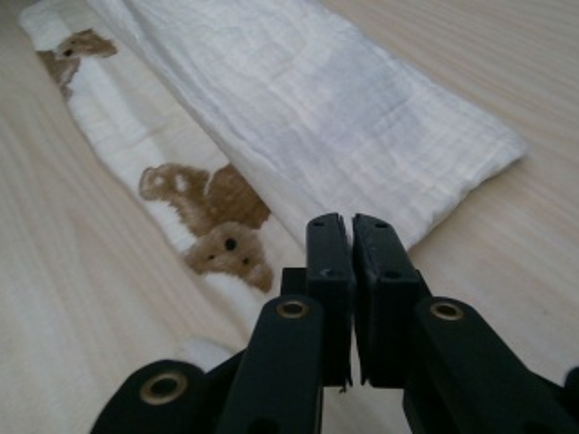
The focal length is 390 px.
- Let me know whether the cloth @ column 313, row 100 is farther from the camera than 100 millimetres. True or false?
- true
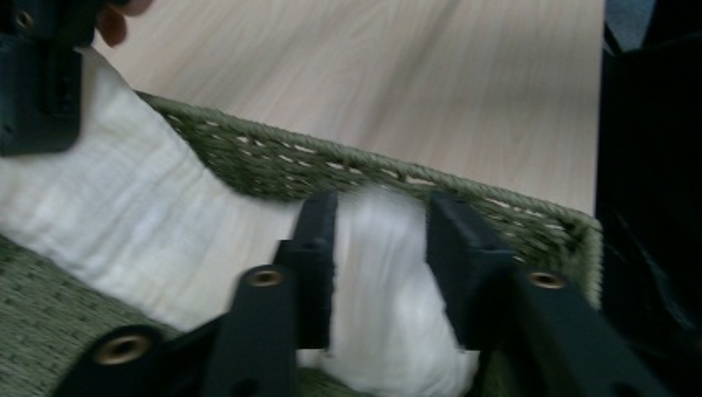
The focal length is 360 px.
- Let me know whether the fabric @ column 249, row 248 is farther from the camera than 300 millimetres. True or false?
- false
